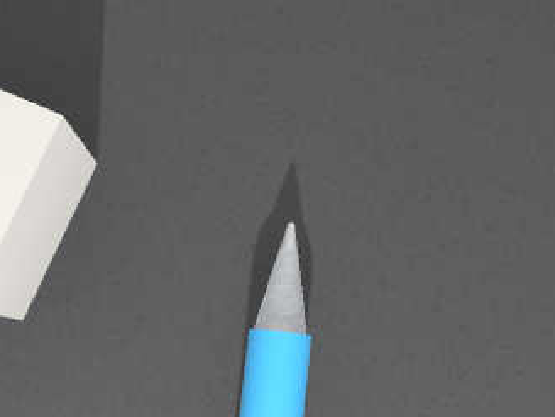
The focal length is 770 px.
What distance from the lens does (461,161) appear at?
230 millimetres

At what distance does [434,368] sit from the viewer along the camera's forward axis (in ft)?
0.714

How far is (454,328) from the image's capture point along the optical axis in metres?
0.220

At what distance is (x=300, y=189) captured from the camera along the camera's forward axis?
22.7cm

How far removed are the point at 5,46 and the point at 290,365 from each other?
0.127m

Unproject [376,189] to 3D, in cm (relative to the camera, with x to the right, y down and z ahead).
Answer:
(2.9, -0.6, 22.8)

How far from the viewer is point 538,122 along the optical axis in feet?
0.766

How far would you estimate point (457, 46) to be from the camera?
0.237 meters

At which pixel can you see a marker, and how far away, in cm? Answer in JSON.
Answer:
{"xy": [271, 409], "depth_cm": 19.7}

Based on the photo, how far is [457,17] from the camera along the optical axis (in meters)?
0.239

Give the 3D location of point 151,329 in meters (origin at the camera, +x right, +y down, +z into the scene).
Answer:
(-0.036, 0.034, 0.217)

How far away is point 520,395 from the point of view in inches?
8.55
